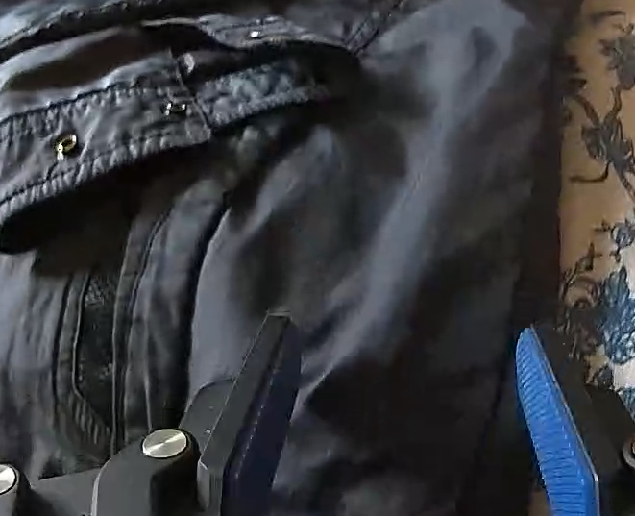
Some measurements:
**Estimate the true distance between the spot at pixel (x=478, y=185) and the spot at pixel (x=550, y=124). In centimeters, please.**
approx 3.6 centimeters

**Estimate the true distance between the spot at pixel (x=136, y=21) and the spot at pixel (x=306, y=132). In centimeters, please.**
approx 12.3 centimeters

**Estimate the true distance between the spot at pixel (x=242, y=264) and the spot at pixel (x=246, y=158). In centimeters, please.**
approx 4.1 centimeters

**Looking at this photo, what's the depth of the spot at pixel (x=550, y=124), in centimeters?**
16.4 centimeters or so.

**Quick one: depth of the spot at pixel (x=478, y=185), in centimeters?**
It's roughly 15.2 centimeters from the lens.

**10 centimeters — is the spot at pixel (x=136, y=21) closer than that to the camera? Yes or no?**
no

